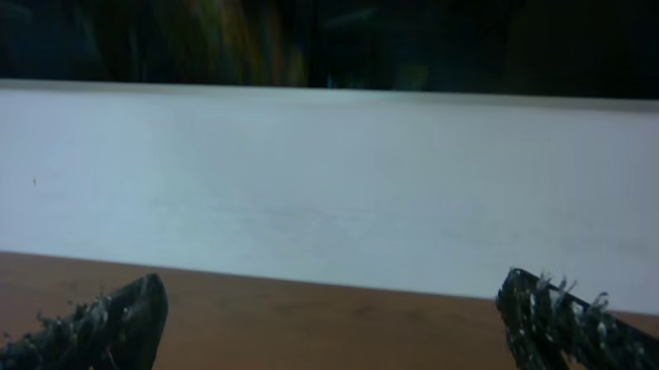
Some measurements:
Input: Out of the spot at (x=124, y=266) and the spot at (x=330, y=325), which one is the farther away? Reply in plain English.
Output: The farther one is the spot at (x=124, y=266).
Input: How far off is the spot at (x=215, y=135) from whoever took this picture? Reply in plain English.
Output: Looks like 64.8 cm.
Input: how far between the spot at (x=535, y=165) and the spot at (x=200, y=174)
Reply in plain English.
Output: 63.0 cm or so.
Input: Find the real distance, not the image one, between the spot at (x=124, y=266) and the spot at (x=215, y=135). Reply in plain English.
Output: Somewhere around 34.4 cm.
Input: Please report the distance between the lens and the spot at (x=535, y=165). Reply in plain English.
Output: Somewhere near 59.4 cm.
